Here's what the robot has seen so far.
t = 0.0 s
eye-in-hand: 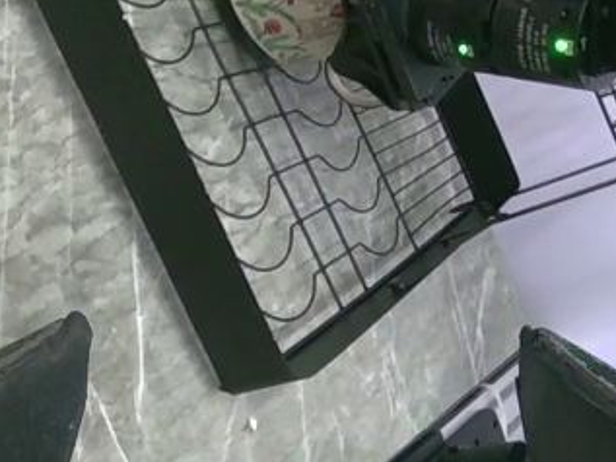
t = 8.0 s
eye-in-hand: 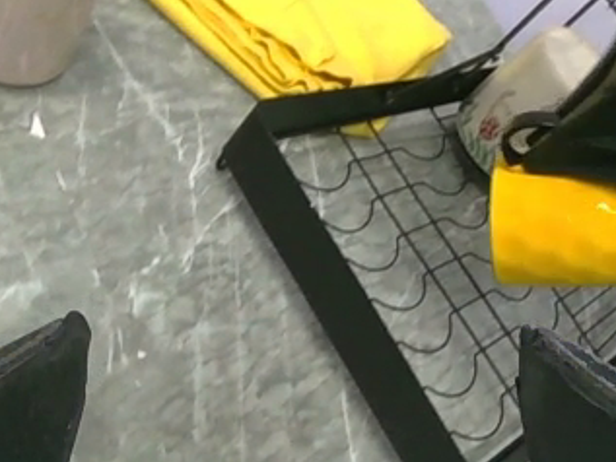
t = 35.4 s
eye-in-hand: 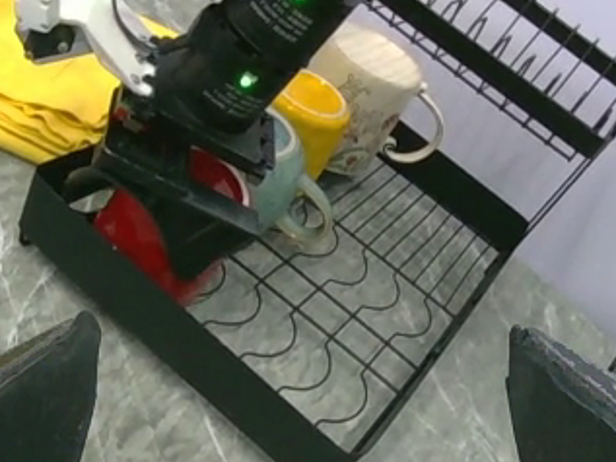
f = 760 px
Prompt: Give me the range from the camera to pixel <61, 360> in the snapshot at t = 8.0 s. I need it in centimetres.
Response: Approx. 13.5 cm

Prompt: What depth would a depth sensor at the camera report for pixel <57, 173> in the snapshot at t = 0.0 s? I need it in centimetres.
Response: Approx. 40.4 cm

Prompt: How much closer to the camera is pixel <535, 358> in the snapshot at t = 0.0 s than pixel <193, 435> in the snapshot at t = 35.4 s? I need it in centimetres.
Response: 36.4 cm

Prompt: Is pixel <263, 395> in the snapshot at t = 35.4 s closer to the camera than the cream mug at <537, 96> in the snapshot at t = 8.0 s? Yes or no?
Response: Yes

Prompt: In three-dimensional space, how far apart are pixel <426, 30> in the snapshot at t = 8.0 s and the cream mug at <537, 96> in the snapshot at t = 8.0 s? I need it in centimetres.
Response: Approx. 15.9 cm

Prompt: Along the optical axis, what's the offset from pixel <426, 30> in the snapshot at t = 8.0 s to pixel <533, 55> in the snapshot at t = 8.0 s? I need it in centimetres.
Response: Approx. -9.8 cm

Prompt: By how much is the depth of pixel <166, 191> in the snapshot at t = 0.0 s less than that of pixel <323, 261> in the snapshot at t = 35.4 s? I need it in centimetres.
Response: 26.1 cm

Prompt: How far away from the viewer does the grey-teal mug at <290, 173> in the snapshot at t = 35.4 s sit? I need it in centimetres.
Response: Approx. 57.9 cm

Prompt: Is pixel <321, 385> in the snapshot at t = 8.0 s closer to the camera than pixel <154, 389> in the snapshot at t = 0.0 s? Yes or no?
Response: No

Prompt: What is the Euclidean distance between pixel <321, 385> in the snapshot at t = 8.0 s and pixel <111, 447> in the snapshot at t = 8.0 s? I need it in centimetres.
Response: Approx. 14.8 cm

